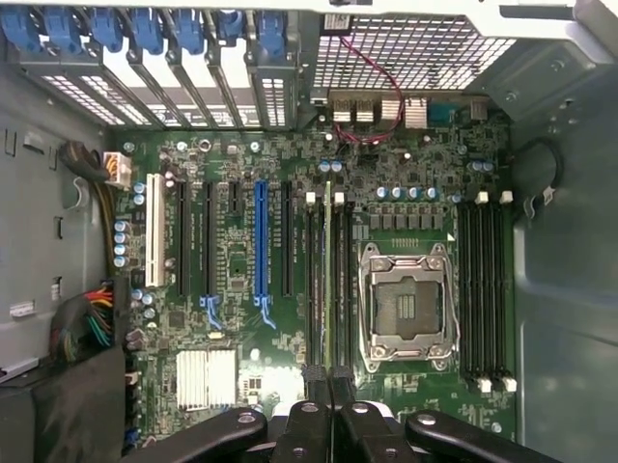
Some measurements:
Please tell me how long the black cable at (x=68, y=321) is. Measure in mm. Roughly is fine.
approx. 37 millimeters
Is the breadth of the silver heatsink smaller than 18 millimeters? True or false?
false
